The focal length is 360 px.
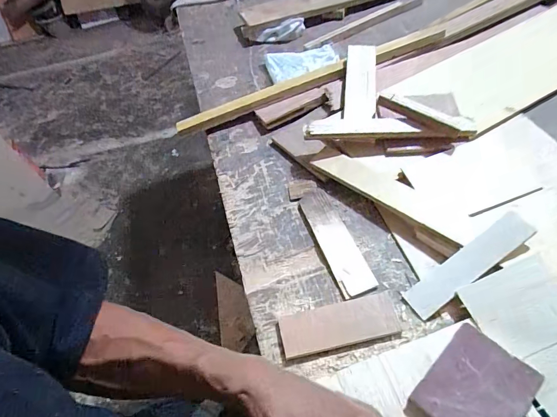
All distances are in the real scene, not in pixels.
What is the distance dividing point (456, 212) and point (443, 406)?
0.26 metres

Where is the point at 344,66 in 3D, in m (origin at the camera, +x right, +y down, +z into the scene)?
(0.126, -0.269, 0.682)

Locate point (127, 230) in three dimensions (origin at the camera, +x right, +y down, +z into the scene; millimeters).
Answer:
(-766, 111, 1824)

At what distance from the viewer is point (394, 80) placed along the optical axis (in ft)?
2.16

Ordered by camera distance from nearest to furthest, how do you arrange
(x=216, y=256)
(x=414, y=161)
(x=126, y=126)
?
1. (x=414, y=161)
2. (x=216, y=256)
3. (x=126, y=126)

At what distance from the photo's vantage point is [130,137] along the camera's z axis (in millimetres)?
2294

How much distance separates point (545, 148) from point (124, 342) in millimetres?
638

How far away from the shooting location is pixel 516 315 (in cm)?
38.6

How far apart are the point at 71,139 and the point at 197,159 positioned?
1108 mm

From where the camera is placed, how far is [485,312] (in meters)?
0.40

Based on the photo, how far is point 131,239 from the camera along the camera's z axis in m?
1.79

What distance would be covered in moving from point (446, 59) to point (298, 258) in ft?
1.60

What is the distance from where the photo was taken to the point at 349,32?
826 mm

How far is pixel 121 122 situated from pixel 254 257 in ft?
7.68

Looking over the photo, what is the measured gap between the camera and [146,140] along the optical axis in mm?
2218

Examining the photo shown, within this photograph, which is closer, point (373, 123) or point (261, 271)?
point (261, 271)

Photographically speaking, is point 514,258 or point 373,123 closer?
point 514,258

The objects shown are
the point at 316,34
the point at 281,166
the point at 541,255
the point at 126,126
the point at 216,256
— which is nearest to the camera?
the point at 541,255

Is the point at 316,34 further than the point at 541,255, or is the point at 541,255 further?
the point at 316,34

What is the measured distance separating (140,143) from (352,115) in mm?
1890

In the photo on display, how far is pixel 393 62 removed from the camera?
0.69 meters

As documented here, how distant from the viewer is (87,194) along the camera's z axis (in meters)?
2.00

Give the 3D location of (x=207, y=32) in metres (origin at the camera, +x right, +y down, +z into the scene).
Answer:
(-0.190, -0.471, 0.961)
